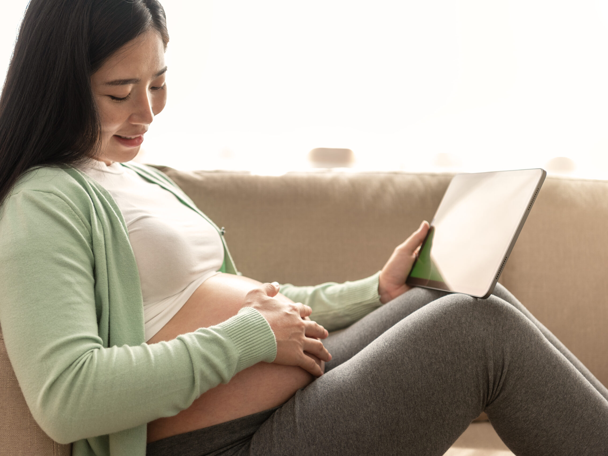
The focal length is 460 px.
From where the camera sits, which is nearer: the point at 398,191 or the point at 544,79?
the point at 398,191

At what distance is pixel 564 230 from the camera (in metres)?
1.30

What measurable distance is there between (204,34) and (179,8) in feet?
0.34

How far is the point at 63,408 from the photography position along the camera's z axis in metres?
0.53

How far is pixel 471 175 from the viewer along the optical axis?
3.27ft

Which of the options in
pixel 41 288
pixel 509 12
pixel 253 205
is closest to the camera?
pixel 41 288

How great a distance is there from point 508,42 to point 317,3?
2.15ft

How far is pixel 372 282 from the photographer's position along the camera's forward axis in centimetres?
106

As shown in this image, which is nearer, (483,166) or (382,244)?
(382,244)

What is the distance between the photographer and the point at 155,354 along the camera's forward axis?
594 mm

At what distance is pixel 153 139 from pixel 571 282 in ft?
4.32

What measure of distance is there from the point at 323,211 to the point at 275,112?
17.6 inches

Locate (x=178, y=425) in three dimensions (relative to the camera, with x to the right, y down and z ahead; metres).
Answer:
(-0.19, 0.29, 0.68)

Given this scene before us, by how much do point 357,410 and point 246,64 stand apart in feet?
3.92

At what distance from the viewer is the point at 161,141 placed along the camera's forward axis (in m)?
1.50

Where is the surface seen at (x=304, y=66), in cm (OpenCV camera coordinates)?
(0, -53, 152)

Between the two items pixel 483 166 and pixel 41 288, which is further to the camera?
pixel 483 166

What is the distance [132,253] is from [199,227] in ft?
0.69

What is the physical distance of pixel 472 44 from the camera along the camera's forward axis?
156cm

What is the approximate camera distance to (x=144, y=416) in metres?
0.57

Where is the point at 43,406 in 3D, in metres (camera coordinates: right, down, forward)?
(-0.31, 0.21, 0.54)

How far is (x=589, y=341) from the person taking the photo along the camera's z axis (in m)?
1.24

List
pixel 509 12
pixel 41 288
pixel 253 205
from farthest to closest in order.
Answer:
1. pixel 509 12
2. pixel 253 205
3. pixel 41 288
